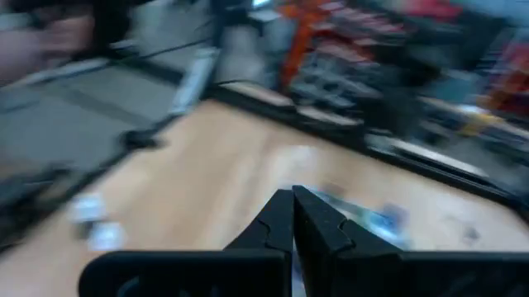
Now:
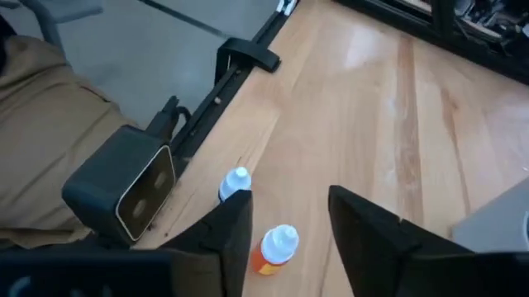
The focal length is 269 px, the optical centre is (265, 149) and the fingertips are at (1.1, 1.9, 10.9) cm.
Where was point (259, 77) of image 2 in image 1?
[142, 156]
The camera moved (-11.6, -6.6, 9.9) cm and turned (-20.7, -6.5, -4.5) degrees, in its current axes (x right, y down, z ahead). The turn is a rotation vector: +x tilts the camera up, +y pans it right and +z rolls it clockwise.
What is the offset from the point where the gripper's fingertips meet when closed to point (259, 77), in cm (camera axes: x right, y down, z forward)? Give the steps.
In image 1: (142, 156)
Lens distortion: small
With the camera's turn undone = (142, 156) rotated by (20.7, 6.5, 4.5) degrees = (175, 48)
Shift in x = 175 - 259 = -84 px
Pixels from centre = 175 - 265 = -90 px
Depth = (focal length * move right - pixels from centre * move ahead) / shift = (269 * (-11.6) - (-90) * 9.9) / (-84) = (-3120.4 - (-891)) / (-84) = -2229.4 / (-84) = 26.5 cm
Right of the camera = (x - centre x) * depth / focal length = (259 - 265) * 26.5 / 269 = -0.6 cm
Down from the camera = (y - centre y) * depth / focal length = (77 - 149) * 26.5 / 269 = -7.1 cm
From the fingertips = (right, down, depth) - fingertips = (-0.6, -7.1, 26.5) - (1.1, 1.9, 10.9) = (-1.7, -9.0, 15.6) cm
Would the fingertips close on that exact spot? no
